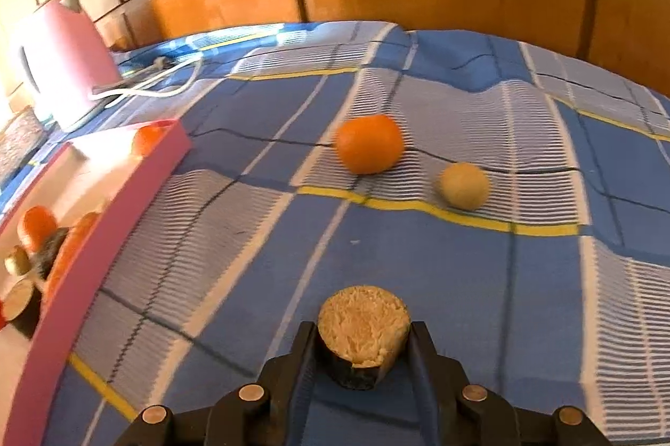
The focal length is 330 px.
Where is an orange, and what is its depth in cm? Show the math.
Location: (367, 144)
Edges: (335, 149), (403, 140)
Size in pixels = sqrt((403 - 335)**2 + (149 - 140)**2) = 69 px
Actual size ~ 4.0 cm
Depth = focal length * actual size / size in pixels = 330 * 4.0 / 69 = 19.1 cm
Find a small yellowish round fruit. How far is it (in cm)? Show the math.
Location: (465, 185)
Edges: (446, 168), (483, 204)
Size in pixels = sqrt((483 - 446)**2 + (204 - 168)**2) = 52 px
Actual size ~ 2.8 cm
Depth = focal length * actual size / size in pixels = 330 * 2.8 / 52 = 17.8 cm
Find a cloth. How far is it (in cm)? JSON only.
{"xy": [622, 279], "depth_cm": 13.2}
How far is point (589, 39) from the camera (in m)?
0.29
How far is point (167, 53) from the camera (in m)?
0.44
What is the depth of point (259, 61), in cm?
33.2
